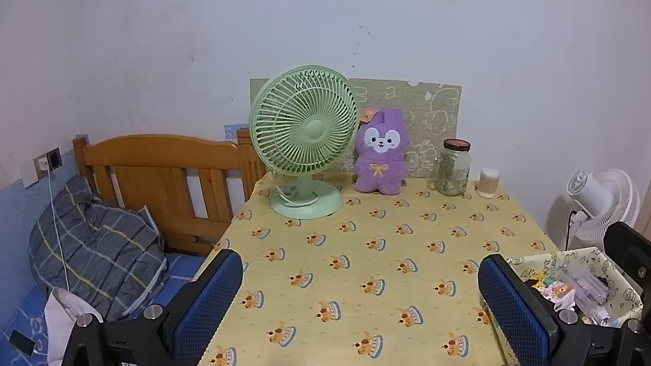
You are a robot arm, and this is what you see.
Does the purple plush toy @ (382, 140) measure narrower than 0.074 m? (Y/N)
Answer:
N
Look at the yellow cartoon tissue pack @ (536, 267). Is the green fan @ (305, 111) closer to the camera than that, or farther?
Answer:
farther
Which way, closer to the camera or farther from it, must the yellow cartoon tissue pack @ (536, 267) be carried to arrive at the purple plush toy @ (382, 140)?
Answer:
farther
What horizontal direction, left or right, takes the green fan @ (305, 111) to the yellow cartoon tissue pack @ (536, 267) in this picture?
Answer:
right
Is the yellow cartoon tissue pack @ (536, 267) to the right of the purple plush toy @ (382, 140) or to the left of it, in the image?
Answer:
right
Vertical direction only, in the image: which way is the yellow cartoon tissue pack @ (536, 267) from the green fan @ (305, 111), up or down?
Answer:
down
